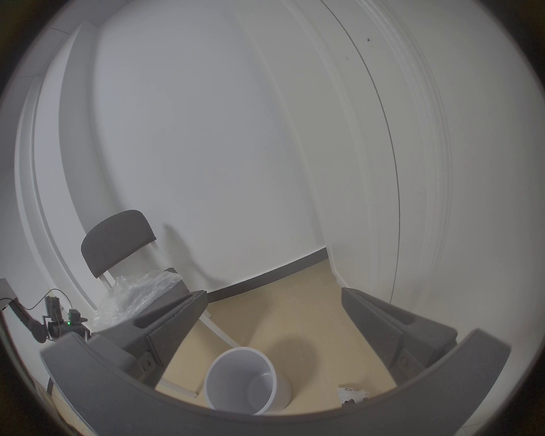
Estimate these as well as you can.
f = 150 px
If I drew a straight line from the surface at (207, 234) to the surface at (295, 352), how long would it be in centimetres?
Approx. 72.0 cm.
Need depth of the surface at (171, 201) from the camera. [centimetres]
Approx. 69.0 cm.
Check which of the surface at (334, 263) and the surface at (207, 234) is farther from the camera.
The surface at (207, 234).
